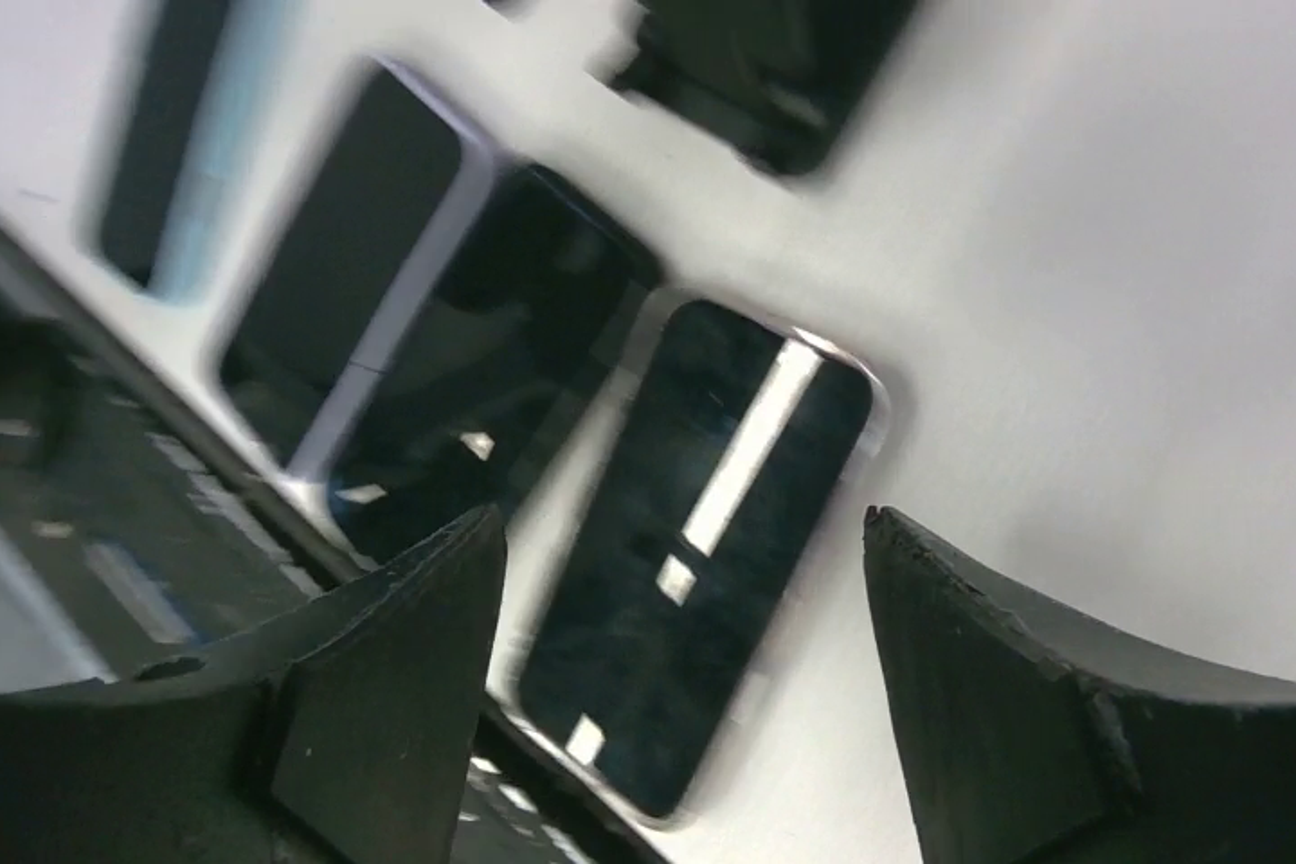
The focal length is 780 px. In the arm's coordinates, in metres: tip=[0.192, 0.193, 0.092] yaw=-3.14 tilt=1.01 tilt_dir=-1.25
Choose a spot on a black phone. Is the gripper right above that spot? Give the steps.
Black phone: at (749, 409)
Going straight down, the gripper lands at: (791, 507)
Error right in the picture ≈ -0.011 m
Error up in the picture ≈ 0.027 m
Picture right, in the arm's axes = (cos(yaw), sin(yaw)) = (cos(-3.14), sin(-3.14)) = (-1.000, -0.002)
Picture up, in the arm's axes = (-sin(yaw), cos(yaw)) = (0.002, -1.000)
Move = error right × picture right + error up × picture up = -0.011 × (-1.000, -0.002) + 0.027 × (0.002, -1.000) = (0.011, -0.027) m
Goal = tip + move = (0.192, 0.193) + (0.011, -0.027) = (0.203, 0.166) m
Distance to move = √(0.011² + (-0.027)²) = 0.029 m
Lined up (within 0.02 m)? 0.029 ≥ 0.02, so no
